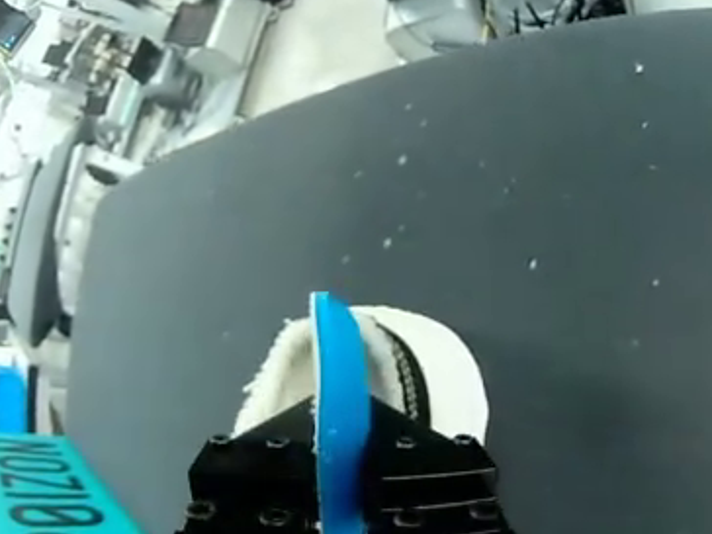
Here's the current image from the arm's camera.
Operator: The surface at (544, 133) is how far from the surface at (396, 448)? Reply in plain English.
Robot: The Euclidean distance from the surface at (396, 448) to the surface at (544, 133) measures 5.6 inches.
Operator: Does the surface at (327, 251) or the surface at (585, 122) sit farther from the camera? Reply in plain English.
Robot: Between the surface at (327, 251) and the surface at (585, 122), the object deeper in the scene is the surface at (327, 251).
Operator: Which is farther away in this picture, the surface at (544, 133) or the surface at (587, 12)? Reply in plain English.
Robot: Measured from the camera, the farther of the surface at (544, 133) and the surface at (587, 12) is the surface at (587, 12).
